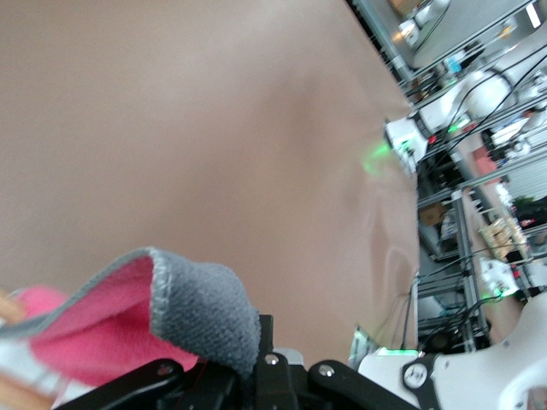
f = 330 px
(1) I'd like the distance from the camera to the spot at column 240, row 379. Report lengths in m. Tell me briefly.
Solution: The spot at column 240, row 379 sits about 0.114m away.
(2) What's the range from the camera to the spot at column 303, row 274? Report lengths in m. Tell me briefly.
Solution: I'd estimate 0.629m.
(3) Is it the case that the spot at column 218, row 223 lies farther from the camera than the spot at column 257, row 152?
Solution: No.
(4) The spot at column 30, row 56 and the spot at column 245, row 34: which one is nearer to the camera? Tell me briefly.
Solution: Should be the spot at column 30, row 56.
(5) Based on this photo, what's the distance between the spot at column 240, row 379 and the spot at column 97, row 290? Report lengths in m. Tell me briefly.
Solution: Straight line: 0.076m.
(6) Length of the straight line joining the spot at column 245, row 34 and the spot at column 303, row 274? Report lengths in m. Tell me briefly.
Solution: Around 0.612m.
